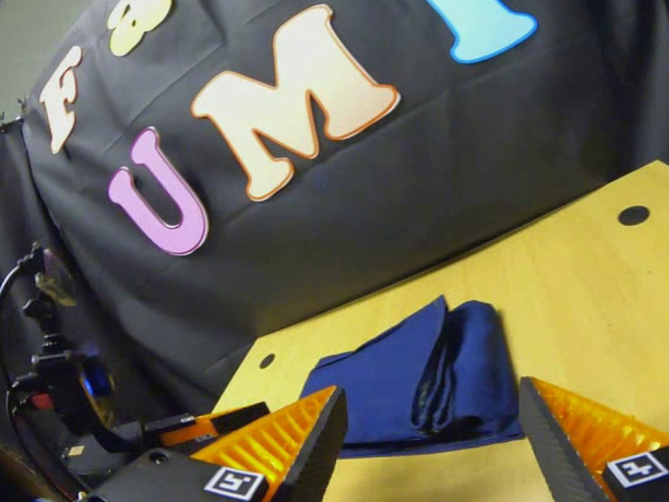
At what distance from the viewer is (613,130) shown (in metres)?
0.493

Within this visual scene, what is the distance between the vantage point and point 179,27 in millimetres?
634

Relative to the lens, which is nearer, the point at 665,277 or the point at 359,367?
the point at 665,277

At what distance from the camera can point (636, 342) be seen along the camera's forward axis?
26.8cm

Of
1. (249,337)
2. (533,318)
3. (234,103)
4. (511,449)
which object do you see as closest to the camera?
(511,449)

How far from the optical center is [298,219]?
72.4 centimetres

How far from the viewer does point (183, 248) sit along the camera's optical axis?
2.741 ft

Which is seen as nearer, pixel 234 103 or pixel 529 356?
pixel 529 356

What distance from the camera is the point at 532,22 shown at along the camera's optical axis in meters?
0.437

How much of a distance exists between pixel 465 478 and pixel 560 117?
670mm

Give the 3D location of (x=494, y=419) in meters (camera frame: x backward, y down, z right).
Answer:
(-0.303, 0.205, 0.155)

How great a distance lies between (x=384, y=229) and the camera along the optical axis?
0.695 meters

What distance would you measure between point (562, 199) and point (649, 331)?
1.328 ft

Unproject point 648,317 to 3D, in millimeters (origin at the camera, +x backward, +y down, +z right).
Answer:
(-278, 94, 350)

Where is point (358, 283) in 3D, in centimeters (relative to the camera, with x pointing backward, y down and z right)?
(-77.3, 8.0, 5.1)

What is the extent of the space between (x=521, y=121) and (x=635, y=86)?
0.291 meters

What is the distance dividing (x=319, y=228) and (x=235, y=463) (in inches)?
25.30

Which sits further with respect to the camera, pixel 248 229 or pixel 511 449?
pixel 248 229

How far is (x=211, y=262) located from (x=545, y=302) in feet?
2.370

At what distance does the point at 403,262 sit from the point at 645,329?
50.0 cm

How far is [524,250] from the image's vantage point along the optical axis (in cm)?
56.1

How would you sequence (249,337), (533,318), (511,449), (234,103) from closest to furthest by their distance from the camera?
(511,449) → (533,318) → (234,103) → (249,337)

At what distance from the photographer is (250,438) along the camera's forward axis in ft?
0.364
